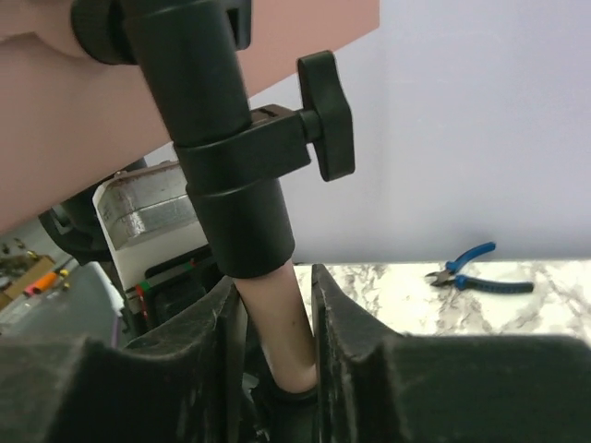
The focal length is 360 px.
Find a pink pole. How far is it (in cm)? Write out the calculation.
Position in the image: (282, 318)
Edges: (260, 338), (309, 322)
Apparent size = √((309 − 260)² + (338 − 322)²) = 52 px
Physical size ≈ 1.6 cm
Distance = focal length × physical size / apparent size = 360 × 1.6 / 52 = 11.1 cm
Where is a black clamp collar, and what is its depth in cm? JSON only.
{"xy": [231, 175], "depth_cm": 8.9}
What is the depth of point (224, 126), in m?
0.085
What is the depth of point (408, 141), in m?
0.580
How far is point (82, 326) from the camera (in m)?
0.717
